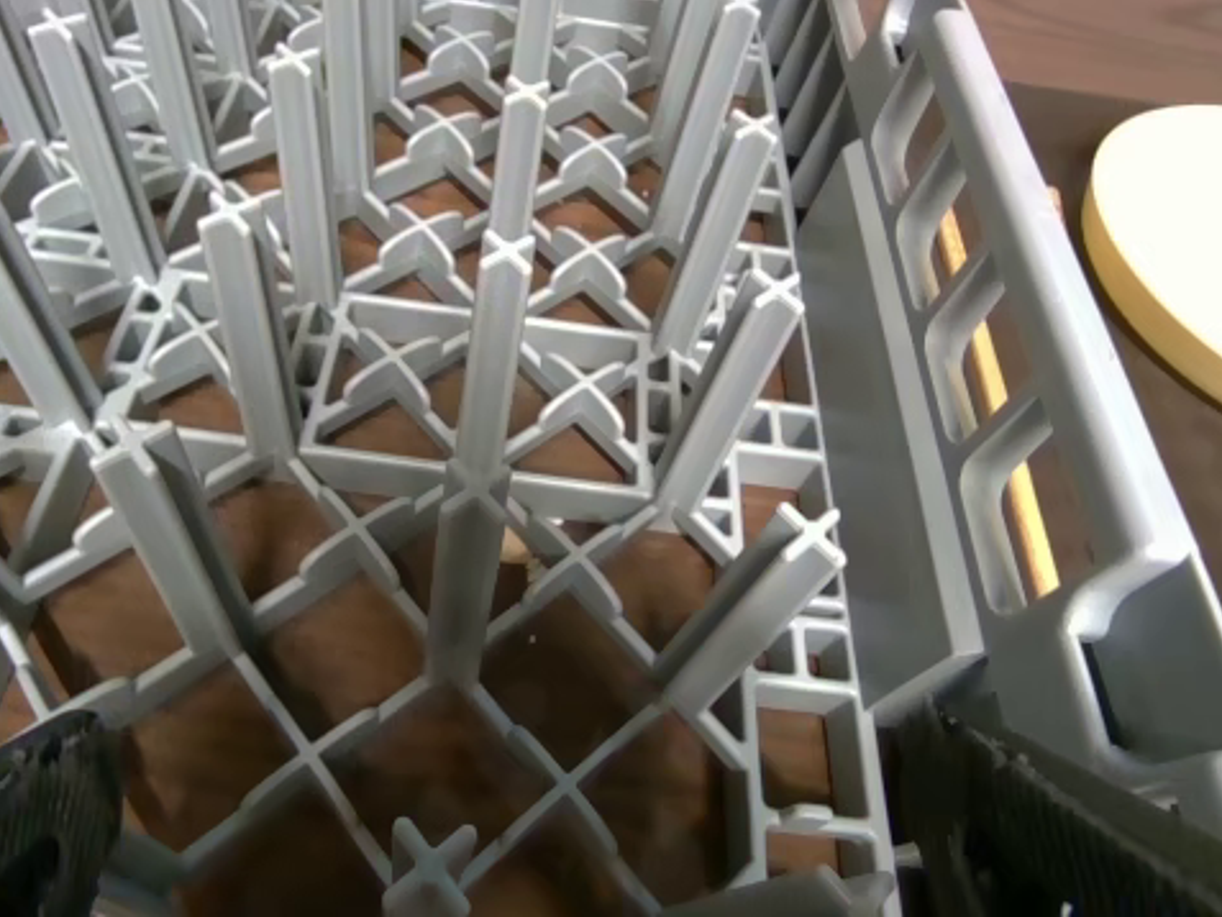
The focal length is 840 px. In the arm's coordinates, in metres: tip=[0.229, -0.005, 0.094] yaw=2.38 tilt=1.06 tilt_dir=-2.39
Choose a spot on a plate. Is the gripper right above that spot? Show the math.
Plate: pixel (1215, 252)
Going straight down, the gripper lands at: (453, 862)
Gap right in the picture ≈ 0.268 m
Gap up in the picture ≈ 0.210 m
Picture right, in the arm's axes = (cos(yaw), sin(yaw)) = (cos(2.38), sin(2.38)) = (-0.724, 0.690)
Picture up, in the arm's axes = (-sin(yaw), cos(yaw)) = (-0.690, -0.724)
Move = gap right * picture right + gap up * picture up = 0.268 * (-0.724, 0.690) + 0.210 * (-0.690, -0.724) = (-0.339, 0.033) m
Target = tip + move = (0.229, -0.005) + (-0.339, 0.033) = (-0.110, 0.028) m
Length of the move = sqrt((-0.339)^2 + 0.033^2) = 0.341 m
Lined up (within 0.02 m)? 0.341 >= 0.02, so no
